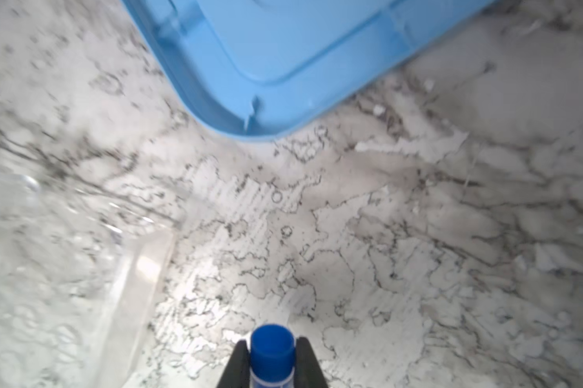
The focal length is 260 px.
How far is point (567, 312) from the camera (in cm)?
11.5
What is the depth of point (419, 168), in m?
0.12
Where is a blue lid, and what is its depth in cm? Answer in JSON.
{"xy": [273, 341], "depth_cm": 8.7}
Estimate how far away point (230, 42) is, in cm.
11.7
